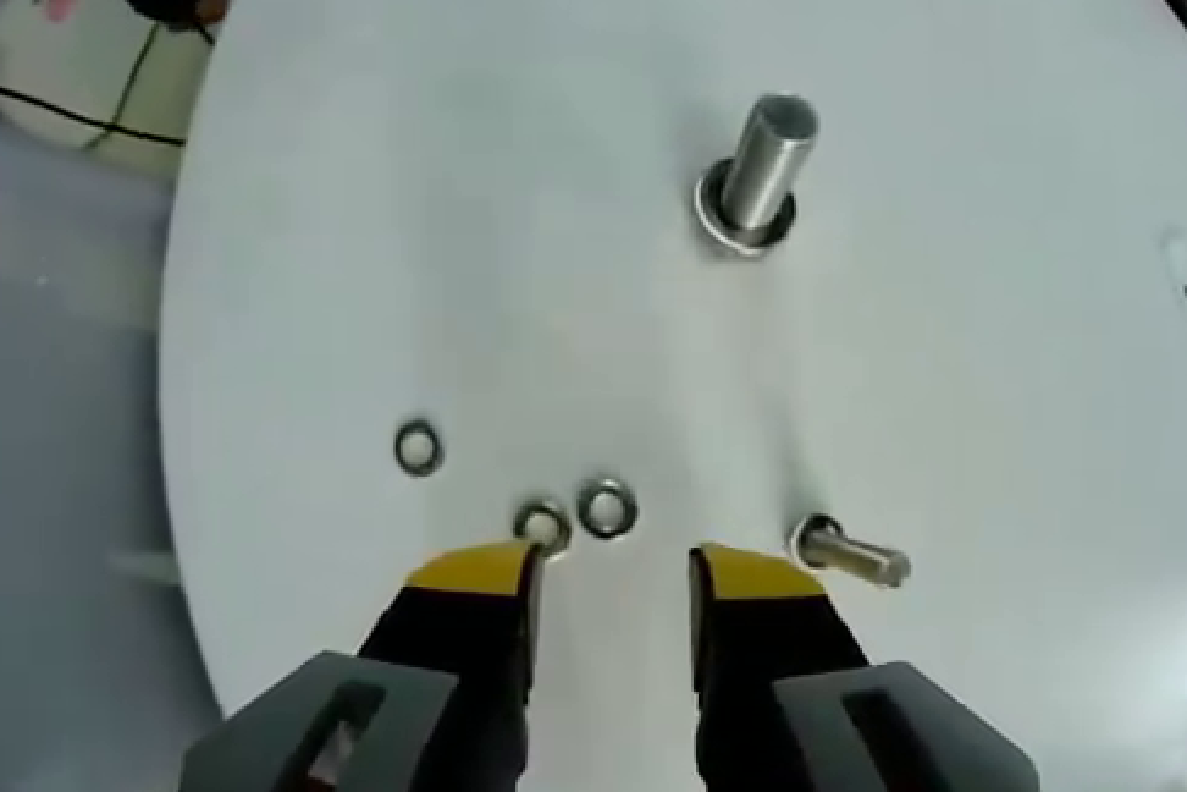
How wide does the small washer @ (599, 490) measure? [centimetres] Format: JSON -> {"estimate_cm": 1.9}
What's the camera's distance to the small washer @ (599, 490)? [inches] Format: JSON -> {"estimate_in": 6.3}
